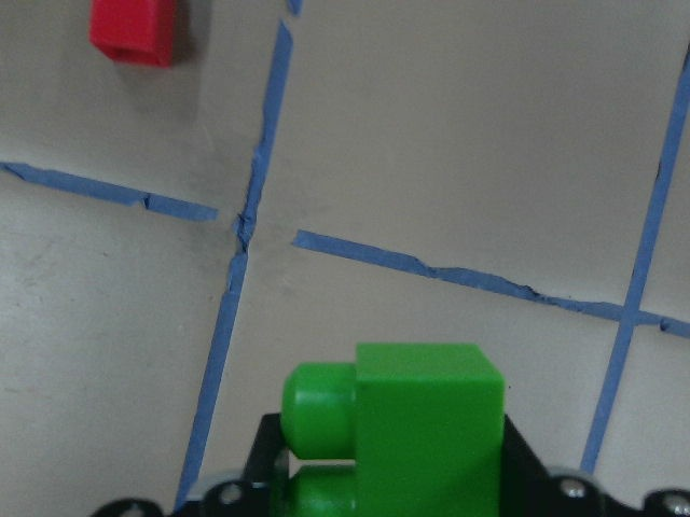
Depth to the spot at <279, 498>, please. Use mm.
Approx. 132 millimetres
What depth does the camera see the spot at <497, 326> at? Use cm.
Approx. 30.3 centimetres
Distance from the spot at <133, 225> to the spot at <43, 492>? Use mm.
Approx. 167 millimetres
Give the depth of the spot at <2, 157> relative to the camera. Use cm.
Approx. 27.6 centimetres
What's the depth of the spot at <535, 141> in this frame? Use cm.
Approx. 29.5 centimetres
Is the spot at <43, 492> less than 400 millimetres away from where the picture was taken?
Yes
